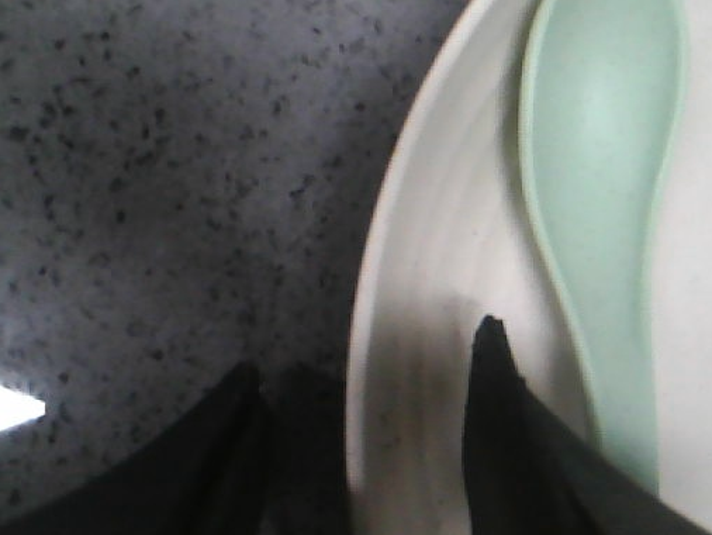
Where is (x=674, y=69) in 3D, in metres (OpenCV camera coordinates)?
(0.061, -0.038, 0.131)

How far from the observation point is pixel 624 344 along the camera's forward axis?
0.435ft

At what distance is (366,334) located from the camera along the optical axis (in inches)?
4.32

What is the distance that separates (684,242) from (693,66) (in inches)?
1.53

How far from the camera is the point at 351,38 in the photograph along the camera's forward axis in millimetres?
135

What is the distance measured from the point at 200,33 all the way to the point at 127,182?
30 mm

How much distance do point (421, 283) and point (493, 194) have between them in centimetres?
2.5

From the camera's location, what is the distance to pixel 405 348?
0.122m

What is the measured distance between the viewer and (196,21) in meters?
0.127

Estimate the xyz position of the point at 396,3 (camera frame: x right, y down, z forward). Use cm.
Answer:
(0.8, -5.3, 13.8)

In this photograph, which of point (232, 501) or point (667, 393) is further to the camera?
point (667, 393)

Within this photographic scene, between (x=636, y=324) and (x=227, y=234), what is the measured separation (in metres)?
0.081

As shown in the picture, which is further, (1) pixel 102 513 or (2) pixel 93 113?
(2) pixel 93 113

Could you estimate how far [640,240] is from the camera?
13.2 centimetres

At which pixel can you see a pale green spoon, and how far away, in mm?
(601, 207), 130 mm

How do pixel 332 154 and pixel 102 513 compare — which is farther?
pixel 332 154

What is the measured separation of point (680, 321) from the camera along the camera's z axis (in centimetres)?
14.9

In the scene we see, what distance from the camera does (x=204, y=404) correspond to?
0.100 m
